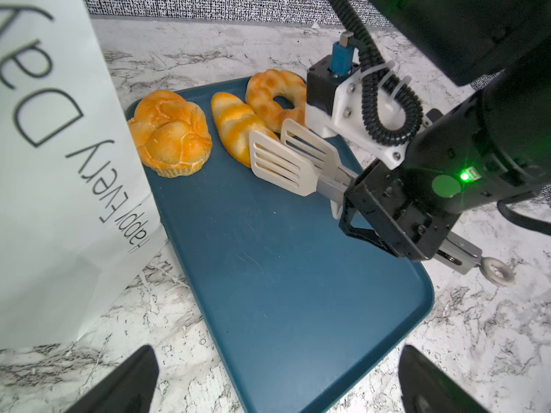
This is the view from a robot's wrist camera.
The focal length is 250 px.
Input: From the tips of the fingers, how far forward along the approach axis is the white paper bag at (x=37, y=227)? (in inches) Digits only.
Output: 1.2
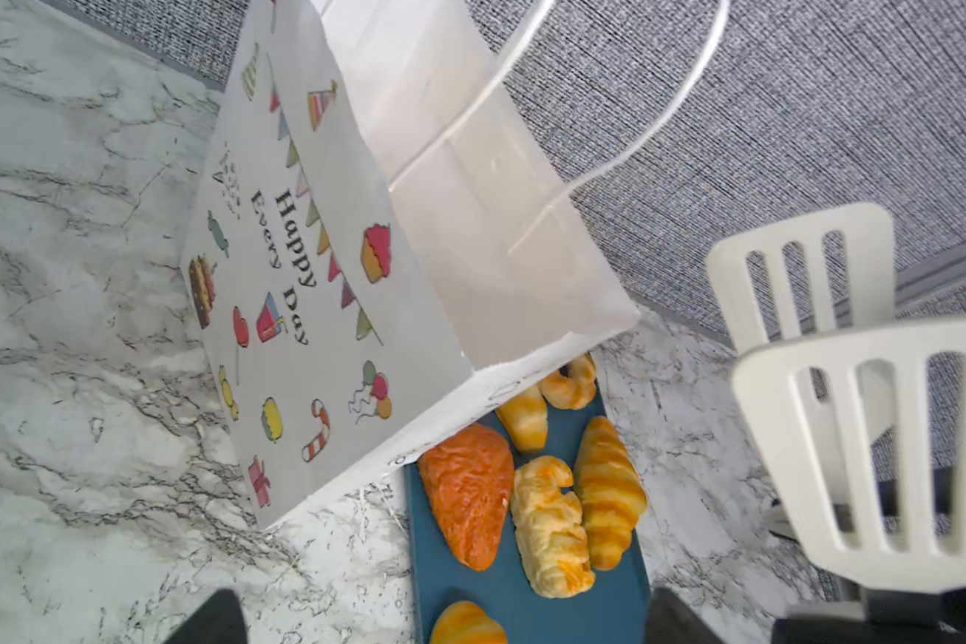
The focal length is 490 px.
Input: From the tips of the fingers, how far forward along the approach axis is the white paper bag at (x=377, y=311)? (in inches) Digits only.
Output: 4.7
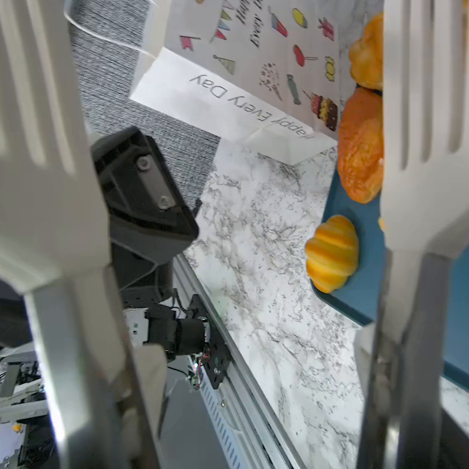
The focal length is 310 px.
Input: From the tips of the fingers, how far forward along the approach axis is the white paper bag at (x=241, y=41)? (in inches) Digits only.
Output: 13.6
